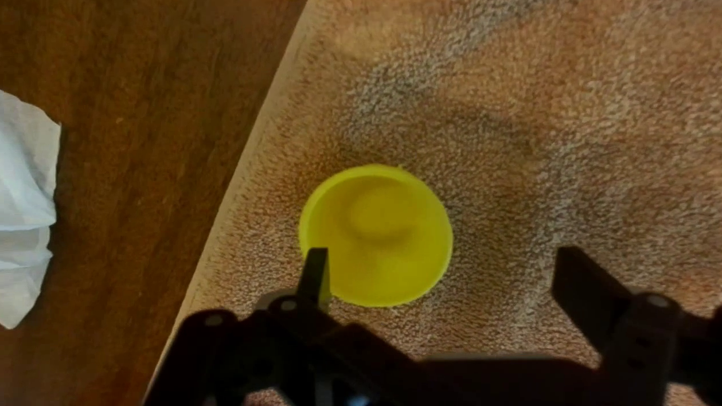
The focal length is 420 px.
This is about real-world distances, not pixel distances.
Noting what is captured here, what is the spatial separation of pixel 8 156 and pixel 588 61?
0.26 meters

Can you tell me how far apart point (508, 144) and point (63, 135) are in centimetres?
20.6

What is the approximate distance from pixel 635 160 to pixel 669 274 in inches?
2.48

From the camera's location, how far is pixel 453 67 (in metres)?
0.17

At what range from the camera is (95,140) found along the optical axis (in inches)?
7.94

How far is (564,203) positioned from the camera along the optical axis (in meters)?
0.19

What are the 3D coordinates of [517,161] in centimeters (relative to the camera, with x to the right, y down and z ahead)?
(6.9, -1.8, 18.5)

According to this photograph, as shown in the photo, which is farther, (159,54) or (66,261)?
(66,261)

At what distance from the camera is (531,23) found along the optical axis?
164 millimetres

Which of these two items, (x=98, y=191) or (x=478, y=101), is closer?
(x=478, y=101)

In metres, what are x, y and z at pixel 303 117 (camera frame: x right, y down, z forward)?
(-0.025, -0.038, 0.186)

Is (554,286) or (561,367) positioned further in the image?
(554,286)

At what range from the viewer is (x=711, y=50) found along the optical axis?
0.16 m

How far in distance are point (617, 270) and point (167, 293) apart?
230 millimetres

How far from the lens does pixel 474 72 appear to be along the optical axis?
0.17 m

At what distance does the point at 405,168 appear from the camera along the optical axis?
0.19 m

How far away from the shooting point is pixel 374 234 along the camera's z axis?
0.638ft

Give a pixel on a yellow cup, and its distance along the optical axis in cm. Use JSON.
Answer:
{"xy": [379, 238], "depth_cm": 19.4}

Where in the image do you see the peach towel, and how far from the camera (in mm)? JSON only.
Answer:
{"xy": [569, 141], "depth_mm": 179}
